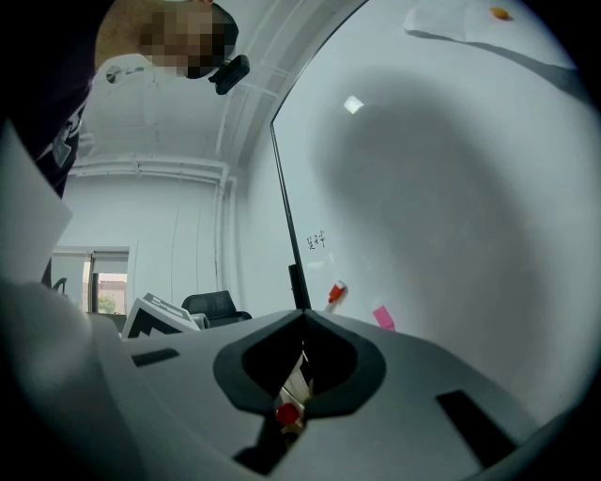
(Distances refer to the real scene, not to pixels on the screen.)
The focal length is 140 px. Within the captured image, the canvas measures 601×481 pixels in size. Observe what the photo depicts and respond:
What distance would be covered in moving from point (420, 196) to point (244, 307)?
1849 mm

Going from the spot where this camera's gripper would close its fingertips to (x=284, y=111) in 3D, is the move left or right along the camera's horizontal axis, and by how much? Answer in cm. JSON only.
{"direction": "left", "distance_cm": 5.6}

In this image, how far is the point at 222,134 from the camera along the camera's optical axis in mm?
1445

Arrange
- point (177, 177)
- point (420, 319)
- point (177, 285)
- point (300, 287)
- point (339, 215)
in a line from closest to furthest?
point (420, 319)
point (339, 215)
point (300, 287)
point (177, 285)
point (177, 177)

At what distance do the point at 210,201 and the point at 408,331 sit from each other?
2276 mm

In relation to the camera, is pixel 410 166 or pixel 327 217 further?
pixel 327 217

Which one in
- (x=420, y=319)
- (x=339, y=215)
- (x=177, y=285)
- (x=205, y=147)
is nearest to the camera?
(x=420, y=319)

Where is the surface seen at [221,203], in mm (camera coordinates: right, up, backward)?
(-1147, 530, -1810)

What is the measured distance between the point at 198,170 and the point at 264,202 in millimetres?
1231

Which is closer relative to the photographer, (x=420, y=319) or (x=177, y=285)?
(x=420, y=319)

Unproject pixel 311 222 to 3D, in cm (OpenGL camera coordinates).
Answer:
(1.6, 3.5, -26.4)

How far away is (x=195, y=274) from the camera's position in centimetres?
139.9

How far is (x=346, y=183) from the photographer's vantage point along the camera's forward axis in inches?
7.74

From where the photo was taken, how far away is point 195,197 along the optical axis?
5.525ft

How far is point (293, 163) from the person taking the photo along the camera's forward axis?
32.1 centimetres

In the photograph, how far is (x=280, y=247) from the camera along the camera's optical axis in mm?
1123

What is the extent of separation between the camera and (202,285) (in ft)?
4.58

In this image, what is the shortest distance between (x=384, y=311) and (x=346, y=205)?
0.484ft

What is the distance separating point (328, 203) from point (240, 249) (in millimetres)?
1779

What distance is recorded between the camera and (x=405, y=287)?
12.9 cm

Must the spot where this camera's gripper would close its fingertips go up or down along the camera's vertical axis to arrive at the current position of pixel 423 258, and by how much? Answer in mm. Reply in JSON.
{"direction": "up", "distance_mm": 35}

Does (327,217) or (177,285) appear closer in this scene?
(327,217)

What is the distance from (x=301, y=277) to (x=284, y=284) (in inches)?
33.00

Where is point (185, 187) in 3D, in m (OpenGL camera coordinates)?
(-1.693, 0.776, -1.643)

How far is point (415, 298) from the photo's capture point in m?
0.12

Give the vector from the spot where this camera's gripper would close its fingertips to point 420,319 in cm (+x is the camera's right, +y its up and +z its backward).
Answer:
(12.9, -2.9, -0.4)

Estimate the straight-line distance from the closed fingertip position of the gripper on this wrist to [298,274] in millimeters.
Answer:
191
